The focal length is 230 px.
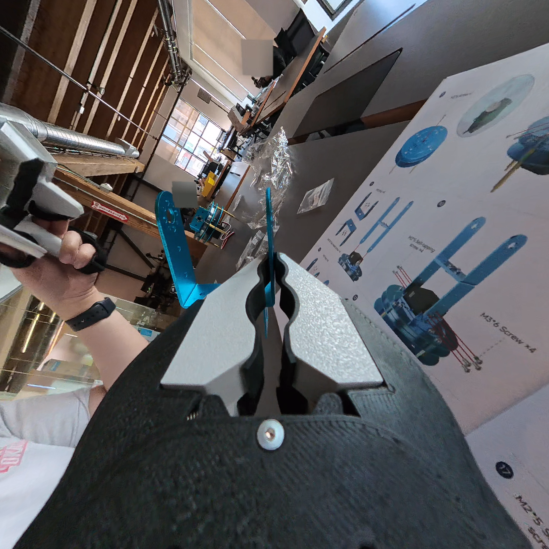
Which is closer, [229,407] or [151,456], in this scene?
[151,456]

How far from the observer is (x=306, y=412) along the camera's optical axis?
18.3cm

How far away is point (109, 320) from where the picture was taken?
1.171 ft

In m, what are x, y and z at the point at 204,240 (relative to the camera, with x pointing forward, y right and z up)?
(0.641, -0.195, 0.094)

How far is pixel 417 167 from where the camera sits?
0.190 m

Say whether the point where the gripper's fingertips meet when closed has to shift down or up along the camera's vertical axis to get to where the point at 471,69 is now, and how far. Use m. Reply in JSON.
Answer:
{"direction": "up", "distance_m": 0.154}

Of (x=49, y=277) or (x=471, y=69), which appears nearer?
(x=471, y=69)

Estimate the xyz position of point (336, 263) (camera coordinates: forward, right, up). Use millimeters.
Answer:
(225, 60, 10)

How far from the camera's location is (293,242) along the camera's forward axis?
0.324 m

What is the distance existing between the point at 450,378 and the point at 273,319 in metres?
0.193

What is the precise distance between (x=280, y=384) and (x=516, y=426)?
165 mm

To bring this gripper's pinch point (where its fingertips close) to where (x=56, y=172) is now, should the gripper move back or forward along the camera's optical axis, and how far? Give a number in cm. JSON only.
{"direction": "forward", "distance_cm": 277.5}

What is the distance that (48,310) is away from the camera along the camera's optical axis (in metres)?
3.852

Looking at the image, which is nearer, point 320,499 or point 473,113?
point 320,499

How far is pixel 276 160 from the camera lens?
509 millimetres

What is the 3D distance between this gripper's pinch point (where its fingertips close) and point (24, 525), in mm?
375

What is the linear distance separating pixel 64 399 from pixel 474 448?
522 mm

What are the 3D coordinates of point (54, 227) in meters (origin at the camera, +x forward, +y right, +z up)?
(0.287, -0.275, 0.059)

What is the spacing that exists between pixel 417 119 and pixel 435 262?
16.6 centimetres

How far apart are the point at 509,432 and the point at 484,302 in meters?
0.055

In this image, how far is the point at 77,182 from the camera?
3.045 m

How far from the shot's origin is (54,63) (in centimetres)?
309.5

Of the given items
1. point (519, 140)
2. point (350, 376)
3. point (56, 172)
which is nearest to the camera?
point (350, 376)

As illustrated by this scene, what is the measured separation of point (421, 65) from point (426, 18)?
0.093 metres

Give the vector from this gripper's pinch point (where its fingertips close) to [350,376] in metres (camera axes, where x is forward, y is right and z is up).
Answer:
(-0.087, 0.024, -0.042)

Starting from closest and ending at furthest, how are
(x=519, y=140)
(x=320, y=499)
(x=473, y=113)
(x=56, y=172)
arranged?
(x=320, y=499) → (x=519, y=140) → (x=473, y=113) → (x=56, y=172)

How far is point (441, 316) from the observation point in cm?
12.3
